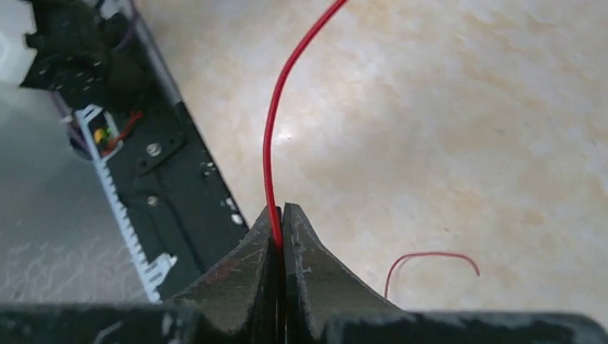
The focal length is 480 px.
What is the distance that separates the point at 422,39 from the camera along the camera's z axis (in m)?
0.413

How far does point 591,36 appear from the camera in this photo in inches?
14.28

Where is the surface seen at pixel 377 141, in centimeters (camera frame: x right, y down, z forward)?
(6.4, -2.7, 41.6)

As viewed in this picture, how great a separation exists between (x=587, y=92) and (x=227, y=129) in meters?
0.317

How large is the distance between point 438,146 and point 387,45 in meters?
0.104

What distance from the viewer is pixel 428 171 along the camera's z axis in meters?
0.396

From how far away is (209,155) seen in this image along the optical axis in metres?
0.483

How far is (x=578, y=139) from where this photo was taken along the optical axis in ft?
1.172

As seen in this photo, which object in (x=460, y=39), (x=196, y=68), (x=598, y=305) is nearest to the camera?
(x=598, y=305)

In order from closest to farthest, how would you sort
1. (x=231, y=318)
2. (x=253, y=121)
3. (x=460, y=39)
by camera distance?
(x=231, y=318)
(x=460, y=39)
(x=253, y=121)

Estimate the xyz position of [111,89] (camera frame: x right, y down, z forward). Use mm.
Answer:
(-192, -82, 463)

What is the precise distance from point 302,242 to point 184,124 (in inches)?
16.31

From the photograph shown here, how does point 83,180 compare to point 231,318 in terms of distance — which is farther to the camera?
point 83,180

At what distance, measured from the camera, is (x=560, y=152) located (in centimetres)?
36.1

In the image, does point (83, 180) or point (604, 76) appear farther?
point (83, 180)

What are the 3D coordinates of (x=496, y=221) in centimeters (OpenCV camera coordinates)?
(14.9, 3.8, 37.1)

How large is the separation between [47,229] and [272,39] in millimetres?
339

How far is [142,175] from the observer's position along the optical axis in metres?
0.500

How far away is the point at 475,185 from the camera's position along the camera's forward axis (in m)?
0.381

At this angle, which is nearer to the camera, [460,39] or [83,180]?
[460,39]

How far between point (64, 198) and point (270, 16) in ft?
1.029

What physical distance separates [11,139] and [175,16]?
27.3 centimetres

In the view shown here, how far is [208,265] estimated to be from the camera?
45.9 centimetres
